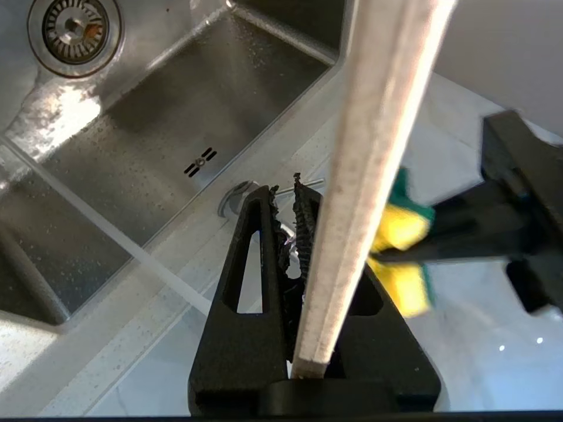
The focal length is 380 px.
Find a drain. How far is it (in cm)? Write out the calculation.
Pixel: (73, 25)
Edges: (29, 38), (119, 38)
Span in pixels = 119 - 29 = 90 px
True span ≈ 10.8 cm
Depth = focal length × true span / span in pixels = 380 × 10.8 / 90 = 45.6 cm
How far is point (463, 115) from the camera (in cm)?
61.4
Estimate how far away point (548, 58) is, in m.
0.521
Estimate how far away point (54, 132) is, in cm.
49.1
